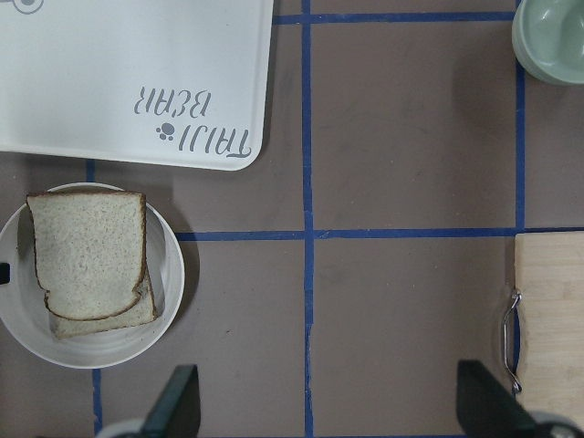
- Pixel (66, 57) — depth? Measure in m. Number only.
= 0.468
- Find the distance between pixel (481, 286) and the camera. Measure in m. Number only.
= 0.477
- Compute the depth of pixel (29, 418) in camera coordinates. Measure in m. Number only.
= 0.491
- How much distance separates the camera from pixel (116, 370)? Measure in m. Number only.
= 0.488
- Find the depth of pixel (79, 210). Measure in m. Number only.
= 0.426
